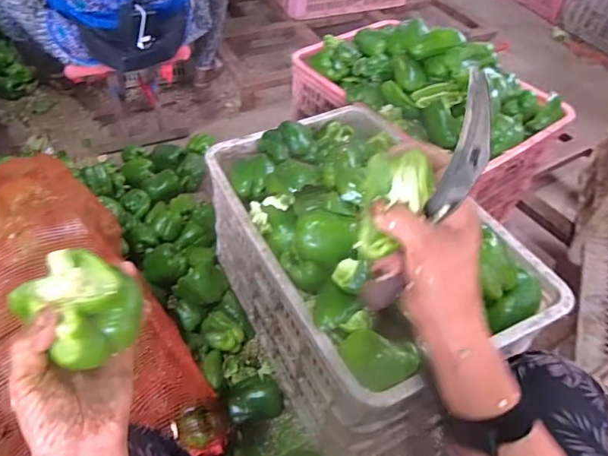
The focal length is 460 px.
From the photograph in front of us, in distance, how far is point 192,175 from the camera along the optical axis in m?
1.19

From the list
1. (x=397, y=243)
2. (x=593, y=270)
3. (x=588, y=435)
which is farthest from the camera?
(x=593, y=270)

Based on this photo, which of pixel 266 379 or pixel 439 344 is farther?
pixel 266 379

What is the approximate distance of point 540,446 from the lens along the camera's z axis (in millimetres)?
370

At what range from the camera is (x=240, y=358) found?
0.94m

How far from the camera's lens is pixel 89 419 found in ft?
0.97

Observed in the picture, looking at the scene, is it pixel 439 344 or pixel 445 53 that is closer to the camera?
pixel 439 344

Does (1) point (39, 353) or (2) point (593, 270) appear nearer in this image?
(1) point (39, 353)

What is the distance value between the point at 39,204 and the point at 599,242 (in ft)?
3.54

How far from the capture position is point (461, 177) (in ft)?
1.20

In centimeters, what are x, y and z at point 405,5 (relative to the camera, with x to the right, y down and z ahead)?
(35.9, -81.1, 168.9)

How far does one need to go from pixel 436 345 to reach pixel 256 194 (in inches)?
16.35

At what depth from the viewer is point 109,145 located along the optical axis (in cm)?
135.7

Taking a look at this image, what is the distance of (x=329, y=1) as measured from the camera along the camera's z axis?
1.62m

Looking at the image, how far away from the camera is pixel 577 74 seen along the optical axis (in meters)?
1.57

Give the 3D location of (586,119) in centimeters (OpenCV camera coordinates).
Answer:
(82.0, -32.5, 146.2)

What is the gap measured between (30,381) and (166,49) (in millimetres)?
1021

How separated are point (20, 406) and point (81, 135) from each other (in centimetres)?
126.7

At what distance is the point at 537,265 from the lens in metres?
0.70

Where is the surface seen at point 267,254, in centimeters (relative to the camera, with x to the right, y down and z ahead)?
(-5.5, 3.6, 64.8)

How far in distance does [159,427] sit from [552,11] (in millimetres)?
1814

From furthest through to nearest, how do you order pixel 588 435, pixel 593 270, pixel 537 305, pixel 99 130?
1. pixel 99 130
2. pixel 593 270
3. pixel 537 305
4. pixel 588 435

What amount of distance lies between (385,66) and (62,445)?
2.851ft
